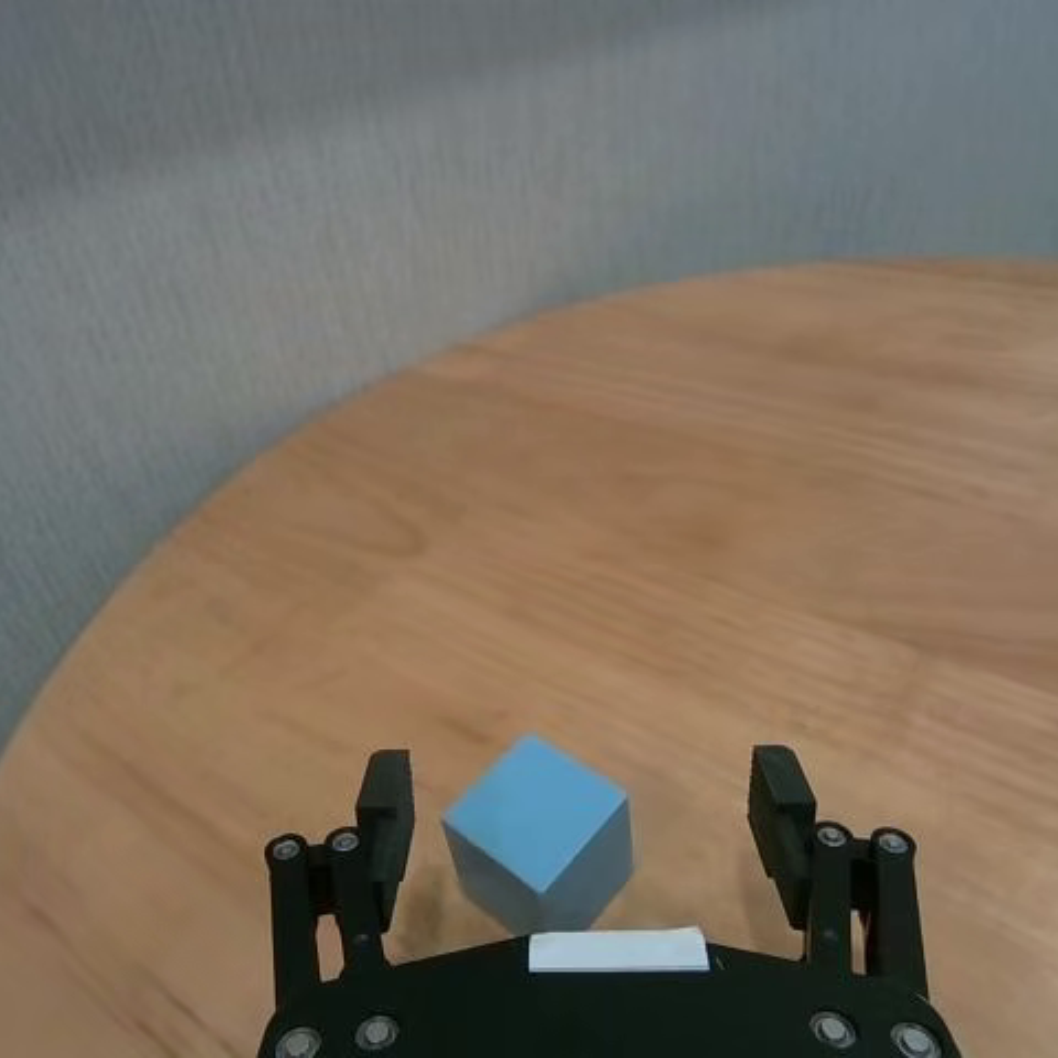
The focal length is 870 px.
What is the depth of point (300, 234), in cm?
37.4
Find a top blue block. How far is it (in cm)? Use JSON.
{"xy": [534, 810], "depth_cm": 18.8}
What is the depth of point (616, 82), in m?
0.449
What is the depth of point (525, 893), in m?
0.177
